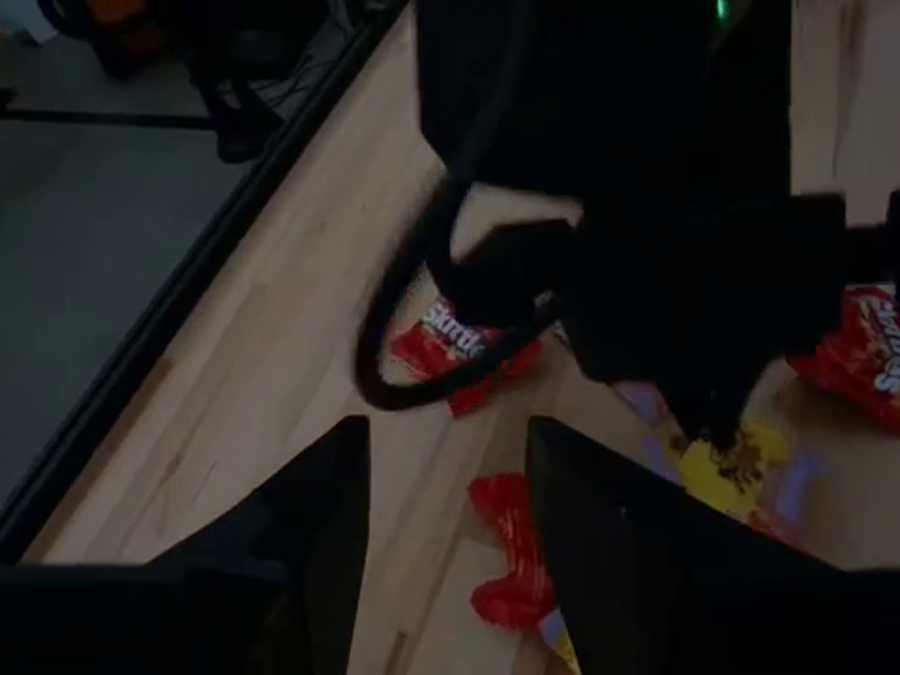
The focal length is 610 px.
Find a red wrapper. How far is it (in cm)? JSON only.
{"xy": [514, 600], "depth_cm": 25.8}
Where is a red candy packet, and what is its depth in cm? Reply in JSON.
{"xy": [859, 364], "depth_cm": 27.1}
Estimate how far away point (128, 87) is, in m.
2.71
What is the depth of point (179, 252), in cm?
191.5
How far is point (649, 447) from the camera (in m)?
0.30
